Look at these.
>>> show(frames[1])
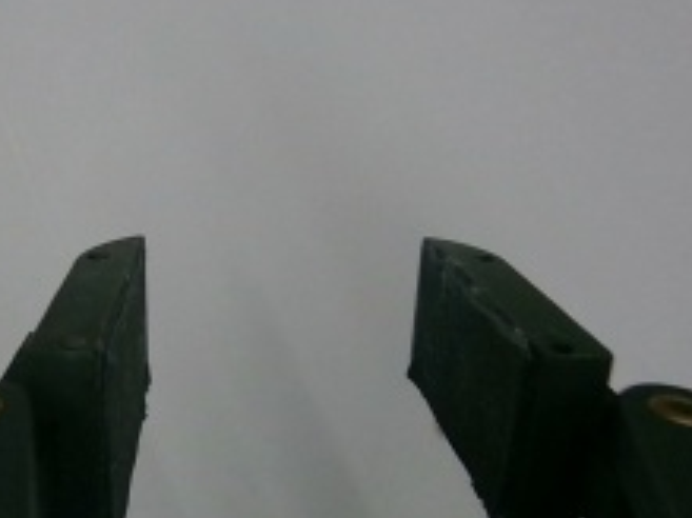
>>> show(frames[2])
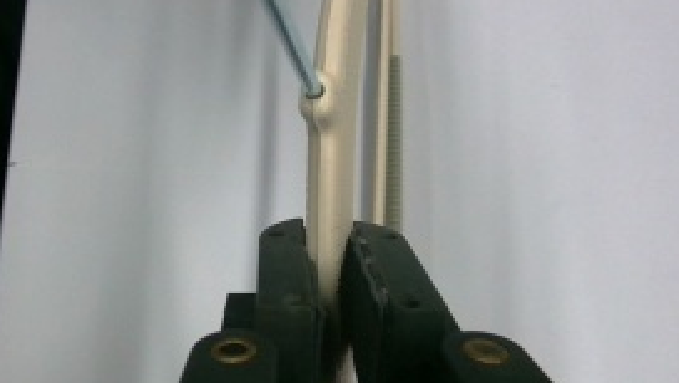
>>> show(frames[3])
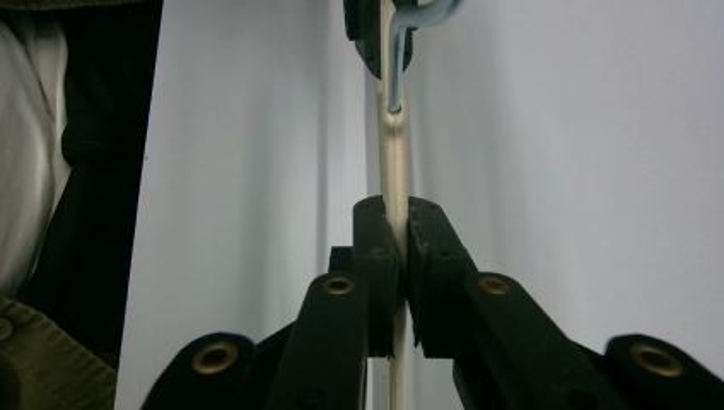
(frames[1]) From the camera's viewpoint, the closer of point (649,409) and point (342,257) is point (649,409).
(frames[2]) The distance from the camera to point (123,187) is 7.9 in.
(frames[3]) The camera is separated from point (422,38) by 9.9 in.
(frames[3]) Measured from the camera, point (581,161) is 9.3 in away.
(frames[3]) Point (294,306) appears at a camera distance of 8.0 in.
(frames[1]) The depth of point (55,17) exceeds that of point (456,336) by 5.4 in.
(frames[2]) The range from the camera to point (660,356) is 8.7 in.
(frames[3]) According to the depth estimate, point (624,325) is 8.4 in from the camera.
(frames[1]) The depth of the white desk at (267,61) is 9.5 in.
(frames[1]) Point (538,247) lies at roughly 9.3 in from the camera.
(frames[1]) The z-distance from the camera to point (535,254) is 9.3 in.
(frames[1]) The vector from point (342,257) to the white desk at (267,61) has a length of 3.0 in.
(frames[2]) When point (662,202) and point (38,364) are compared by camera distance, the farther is point (662,202).
